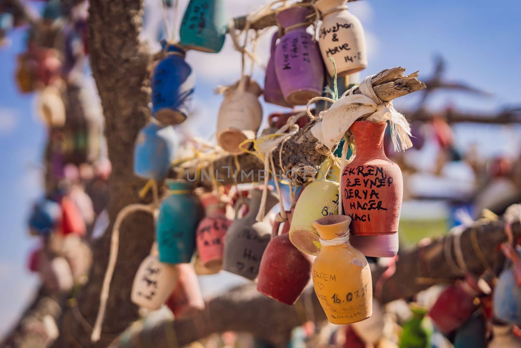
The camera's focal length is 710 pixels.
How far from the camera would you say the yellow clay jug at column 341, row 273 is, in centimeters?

about 59.9 centimetres

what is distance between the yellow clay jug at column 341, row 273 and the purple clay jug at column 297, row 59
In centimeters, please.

about 26.9 centimetres

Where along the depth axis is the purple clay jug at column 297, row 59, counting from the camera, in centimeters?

about 76.7 centimetres

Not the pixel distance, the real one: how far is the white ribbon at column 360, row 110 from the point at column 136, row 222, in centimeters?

about 54.6 centimetres

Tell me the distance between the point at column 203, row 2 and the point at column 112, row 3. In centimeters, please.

about 15.9 centimetres

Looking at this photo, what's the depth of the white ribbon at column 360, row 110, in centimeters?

about 61.3 centimetres

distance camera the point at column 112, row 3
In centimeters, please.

about 94.8 centimetres

